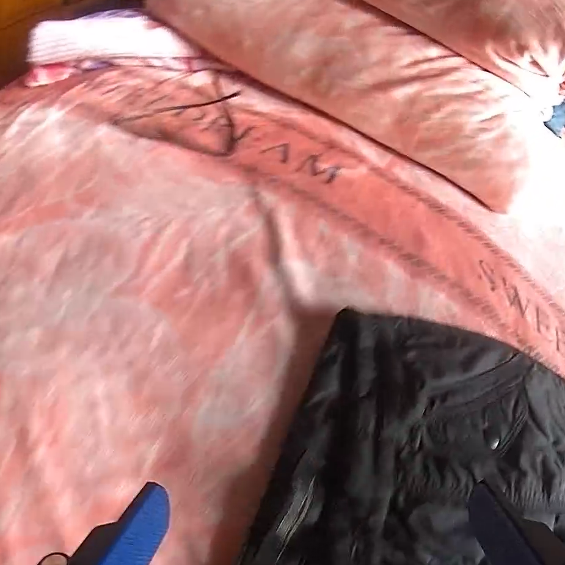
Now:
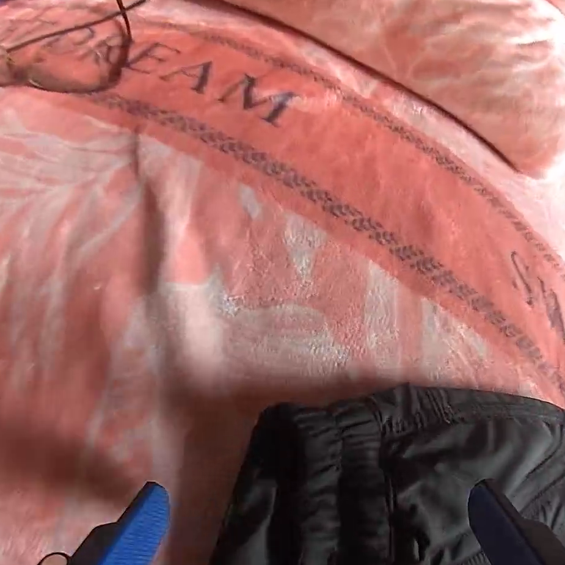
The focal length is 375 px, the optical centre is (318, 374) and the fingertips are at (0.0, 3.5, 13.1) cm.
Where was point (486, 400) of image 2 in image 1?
[458, 330]
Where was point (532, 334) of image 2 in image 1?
[493, 306]
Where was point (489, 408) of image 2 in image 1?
[459, 333]
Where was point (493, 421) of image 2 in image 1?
[461, 337]
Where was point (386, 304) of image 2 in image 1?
[397, 281]
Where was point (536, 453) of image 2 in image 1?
[492, 357]
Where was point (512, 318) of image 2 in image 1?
[477, 295]
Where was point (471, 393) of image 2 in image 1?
[449, 328]
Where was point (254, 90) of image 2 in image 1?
[316, 164]
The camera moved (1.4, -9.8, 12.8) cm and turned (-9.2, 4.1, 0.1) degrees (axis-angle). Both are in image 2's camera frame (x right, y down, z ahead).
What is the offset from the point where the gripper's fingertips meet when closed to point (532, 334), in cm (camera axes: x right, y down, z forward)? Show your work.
In image 1: (493, 306)
Lens distortion: noticeable, but triangulation still works here
Without the rotation = (493, 306) rotated by (9.2, -4.1, -0.1) degrees = (468, 244)
Disparity in y = 244 − 334 = -90 px
Pixels from centre = 244 − 374 = -130 px
Depth = (focal length × move down − pixels from centre × move ahead) / disparity = (375 × (-9.8) − (-130) × 12.8) / (-90) = (-3675 − (-1664)) / (-90) = -2011 / (-90) = 22.3 cm
Right of the camera ≈ 14.4 cm
Down from the camera ≈ -2.7 cm
Offset = (right, down, depth) − fingertips = (14.4, -2.7, 22.3) − (0.0, 3.5, 13.1) = (14.4, -6.2, 9.2) cm
Between the fingers? no
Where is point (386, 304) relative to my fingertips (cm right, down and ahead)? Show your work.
In image 1: (397, 281)
Lens distortion: small
Without the rotation = (397, 281) rotated by (9.2, -4.1, -0.1) degrees = (373, 215)
Disparity in y = 215 − 304 = -89 px
Pixels from centre = 215 − 374 = -159 px
Depth = (focal length × move down − pixels from centre × move ahead) / disparity = (375 × (-9.8) − (-159) × 12.8) / (-89) = (-3675 − (-2035.2)) / (-89) = -1639.8 / (-89) = 18.4 cm
Right of the camera = (x − centre x) × depth / focal length = (386 − 318) × 18.4 / 375 = 3.3 cm
Down from the camera = (y − centre y) × depth / focal length = (304 − 374) × 18.4 / 375 = -3.4 cm
Offset = (right, down, depth) − fingertips = (3.3, -3.4, 18.4) − (0.0, 3.5, 13.1) = (3.3, -6.9, 5.3) cm
Between the fingers? no
